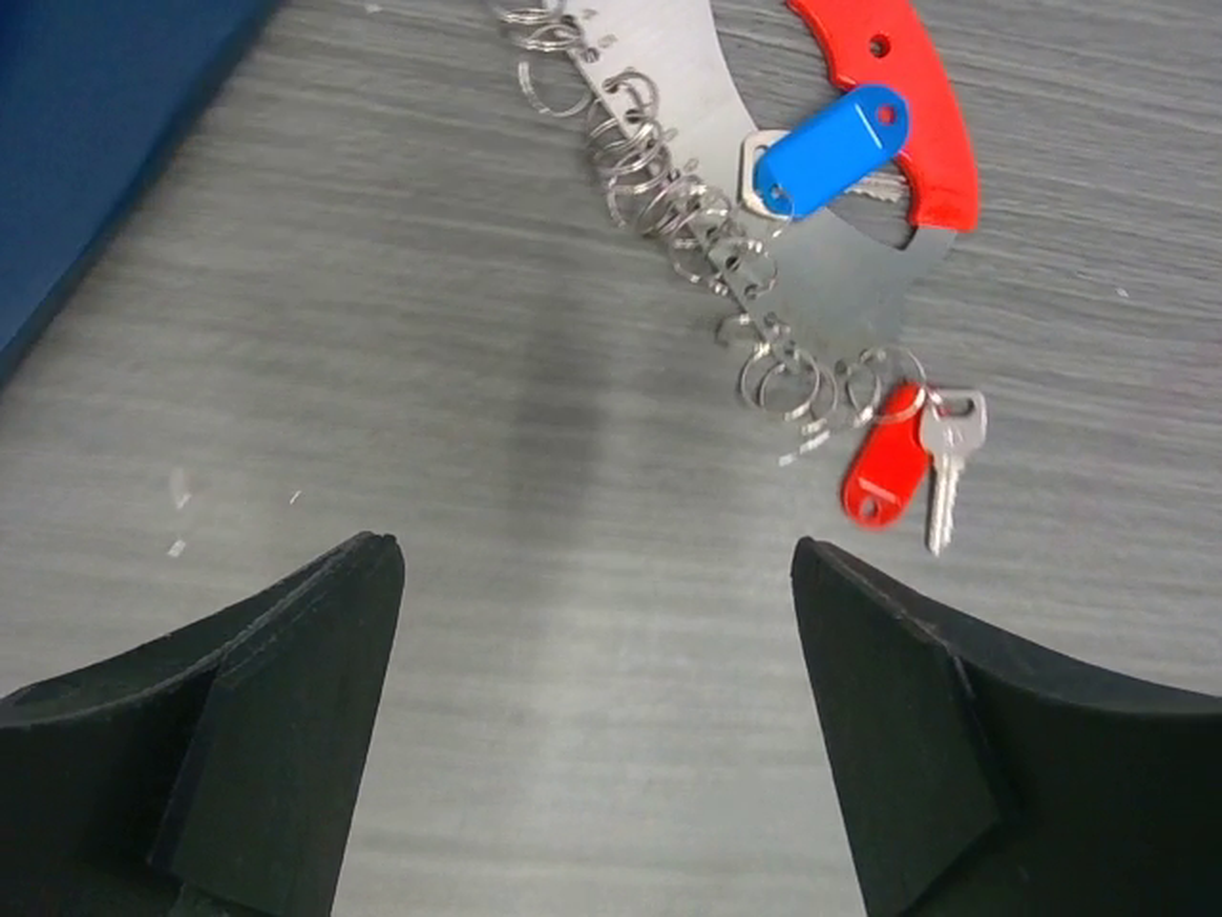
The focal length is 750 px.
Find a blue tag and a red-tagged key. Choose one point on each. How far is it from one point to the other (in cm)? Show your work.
Blue tag: pixel (860, 132), depth ≈ 21.3 cm
Red-tagged key: pixel (888, 469), depth ≈ 23.3 cm
Difference in the image plane ≈ 9.8 cm
Depth difference = 23.3 - 21.3 = 2.0 cm
Straight-line distance = √(difference in the image plane² + depth difference²) = √(9.8² + 2.0²) = 10.0 cm
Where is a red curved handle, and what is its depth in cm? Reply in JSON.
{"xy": [871, 39], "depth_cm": 21.5}
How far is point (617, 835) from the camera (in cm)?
24.3
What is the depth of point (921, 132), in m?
0.22
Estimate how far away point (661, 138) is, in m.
0.21
